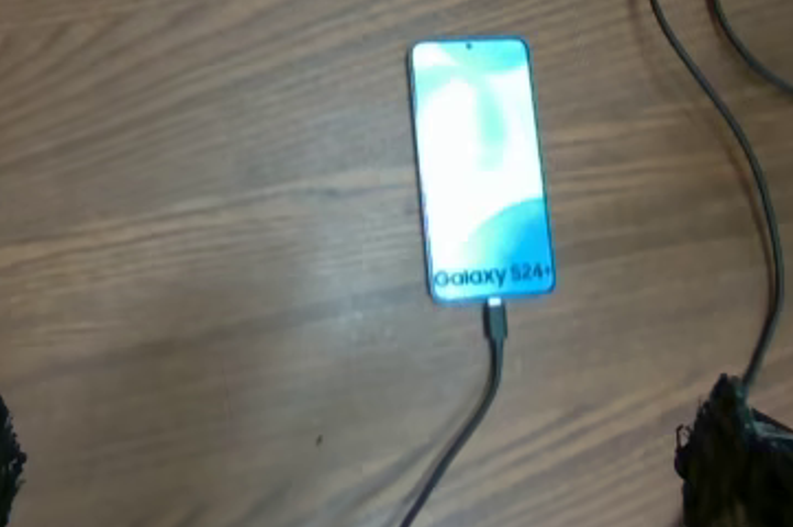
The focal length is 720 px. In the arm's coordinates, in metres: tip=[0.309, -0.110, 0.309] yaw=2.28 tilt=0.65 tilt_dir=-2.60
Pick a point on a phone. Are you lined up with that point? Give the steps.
Phone: at (473, 80)
Where the gripper would land, going straight down: (291, 343)
Offset right in the picture ≈ 0.106 m
Offset up in the picture ≈ 0.156 m
Picture right, in the arm's axes = (cos(yaw), sin(yaw)) = (cos(2.28), sin(2.28)) = (-0.651, 0.759)
Picture up, in the arm's axes = (-sin(yaw), cos(yaw)) = (-0.759, -0.651)
Move = offset right · picture right + offset up · picture up = 0.106 · (-0.651, 0.759) + 0.156 · (-0.759, -0.651) = (-0.187, -0.021) m
Goal = tip + move = (0.309, -0.110) + (-0.187, -0.021) = (0.122, -0.131) m
Distance to move = √((-0.187)² + (-0.021)²) = 0.188 m
Lined up (within 0.02 m)? 0.188 ≥ 0.02, so no
